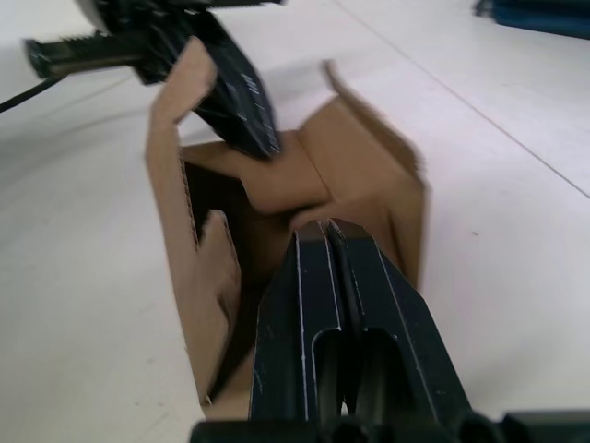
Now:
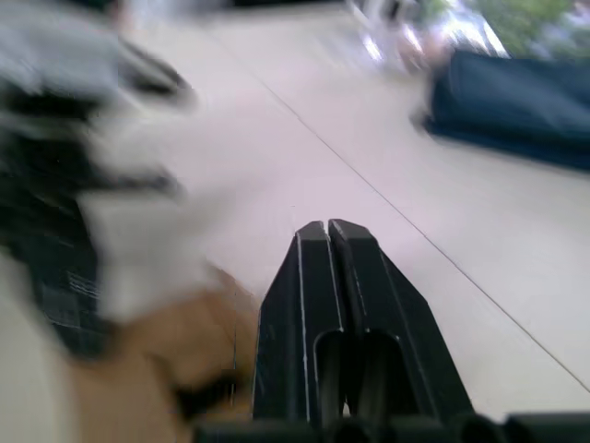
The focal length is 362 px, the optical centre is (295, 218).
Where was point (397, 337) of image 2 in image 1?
on the gripper
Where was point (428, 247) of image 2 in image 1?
[501, 138]
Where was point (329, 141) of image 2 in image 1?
[386, 37]
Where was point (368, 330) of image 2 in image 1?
on the gripper
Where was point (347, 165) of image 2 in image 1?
[407, 60]
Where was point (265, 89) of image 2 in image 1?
out of view
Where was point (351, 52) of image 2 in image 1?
out of view
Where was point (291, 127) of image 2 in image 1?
[345, 24]
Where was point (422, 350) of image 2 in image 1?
on the gripper
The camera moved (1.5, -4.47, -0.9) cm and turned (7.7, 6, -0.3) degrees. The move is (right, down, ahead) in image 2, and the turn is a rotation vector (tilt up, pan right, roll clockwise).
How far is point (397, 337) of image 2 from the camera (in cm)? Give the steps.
In image 1: it moves with the camera, so can't triangulate
Depth ~ 6.0 cm
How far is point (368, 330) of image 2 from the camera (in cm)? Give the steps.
In image 1: it moves with the camera, so can't triangulate
Depth ~ 6.0 cm
